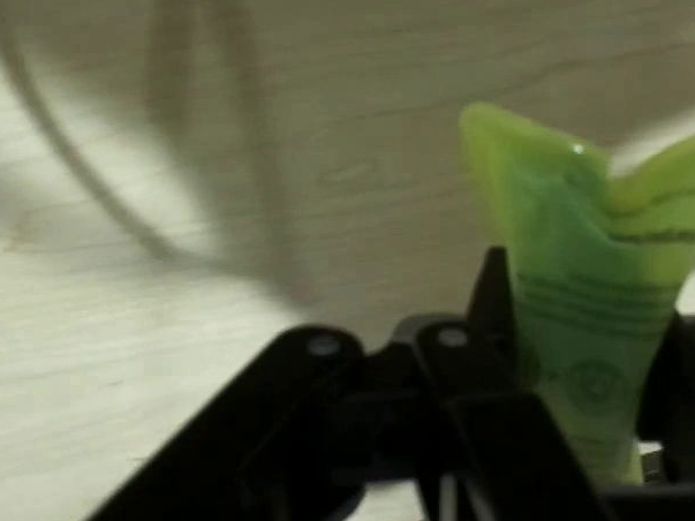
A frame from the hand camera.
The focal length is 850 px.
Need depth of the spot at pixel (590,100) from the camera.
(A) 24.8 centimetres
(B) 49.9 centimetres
A
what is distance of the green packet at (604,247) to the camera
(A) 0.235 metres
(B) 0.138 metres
B
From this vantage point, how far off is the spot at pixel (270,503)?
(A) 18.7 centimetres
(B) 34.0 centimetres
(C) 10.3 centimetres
C
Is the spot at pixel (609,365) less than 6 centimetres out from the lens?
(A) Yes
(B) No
B
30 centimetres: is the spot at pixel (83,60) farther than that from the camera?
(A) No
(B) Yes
A
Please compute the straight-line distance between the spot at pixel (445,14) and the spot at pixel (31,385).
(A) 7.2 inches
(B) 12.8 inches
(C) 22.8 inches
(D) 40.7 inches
A
